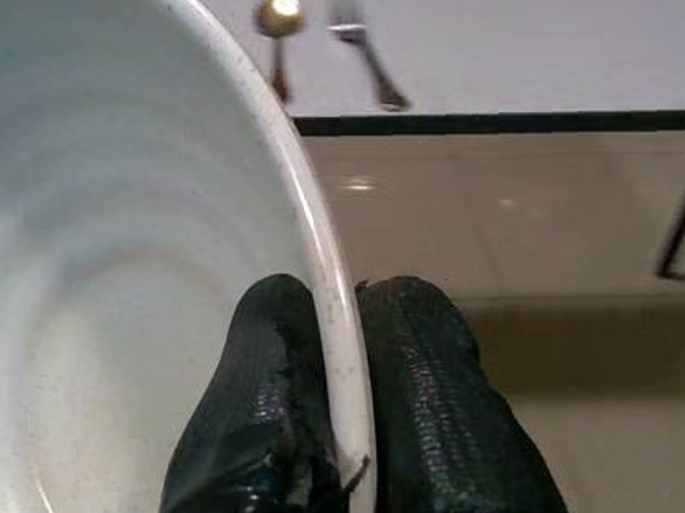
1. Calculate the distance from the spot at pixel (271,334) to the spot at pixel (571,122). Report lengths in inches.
16 in
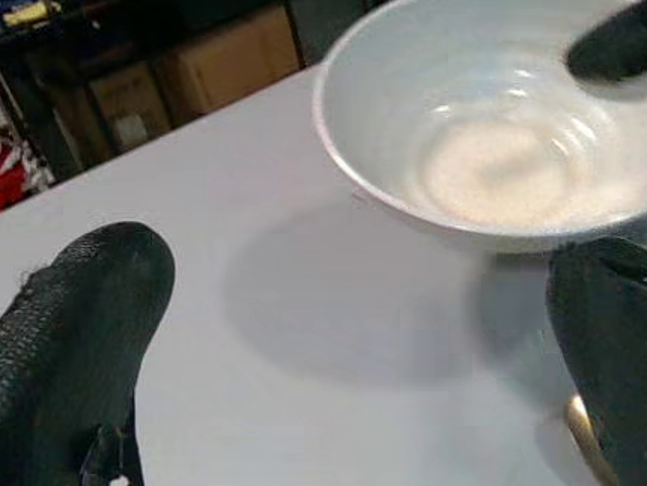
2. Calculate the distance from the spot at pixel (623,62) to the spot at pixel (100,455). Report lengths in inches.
11 in
